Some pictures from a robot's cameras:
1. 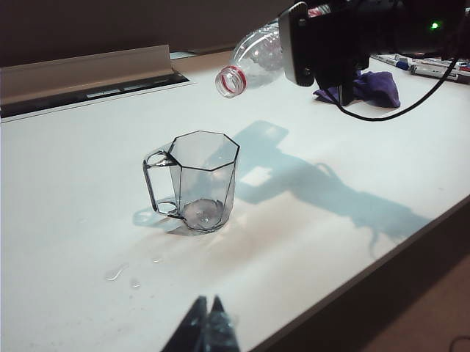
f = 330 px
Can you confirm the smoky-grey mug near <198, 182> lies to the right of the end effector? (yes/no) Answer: no
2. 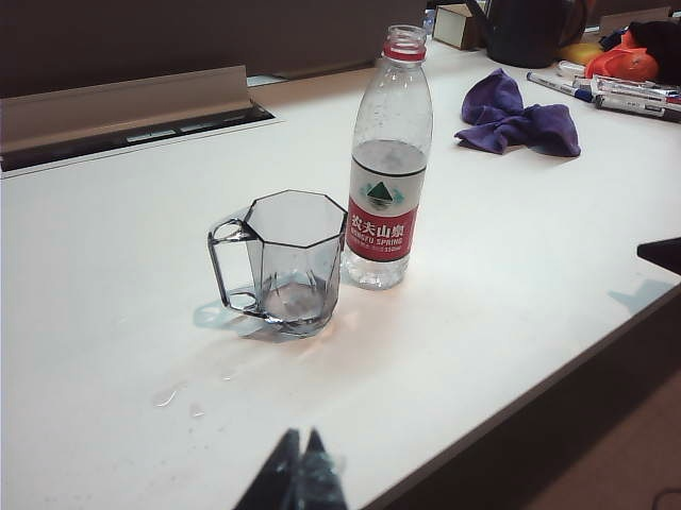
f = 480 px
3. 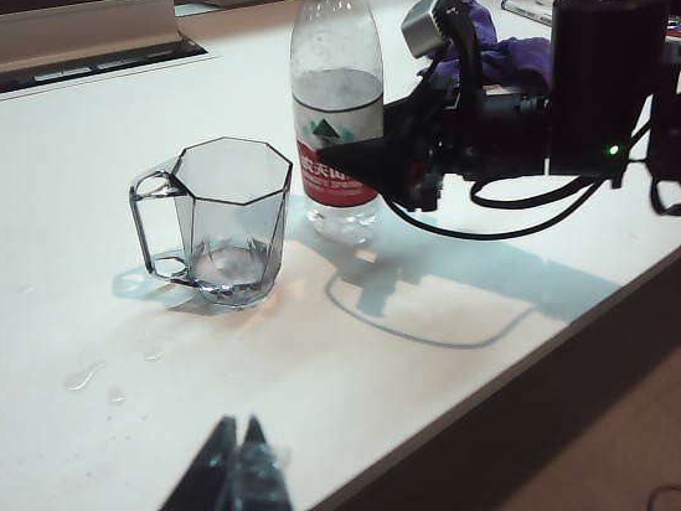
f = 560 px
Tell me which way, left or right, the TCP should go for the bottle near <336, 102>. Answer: right
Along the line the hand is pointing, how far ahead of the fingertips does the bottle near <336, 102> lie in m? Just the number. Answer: 0.304
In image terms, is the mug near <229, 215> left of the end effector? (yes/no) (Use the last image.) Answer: yes
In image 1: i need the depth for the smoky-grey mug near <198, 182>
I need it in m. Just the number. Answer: 0.355
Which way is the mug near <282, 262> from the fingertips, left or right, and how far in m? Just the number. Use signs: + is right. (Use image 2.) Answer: -0.042
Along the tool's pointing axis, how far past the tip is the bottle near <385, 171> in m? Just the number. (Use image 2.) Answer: 0.305
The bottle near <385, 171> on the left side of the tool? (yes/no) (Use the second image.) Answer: no
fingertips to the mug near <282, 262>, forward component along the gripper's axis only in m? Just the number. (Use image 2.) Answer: 0.242
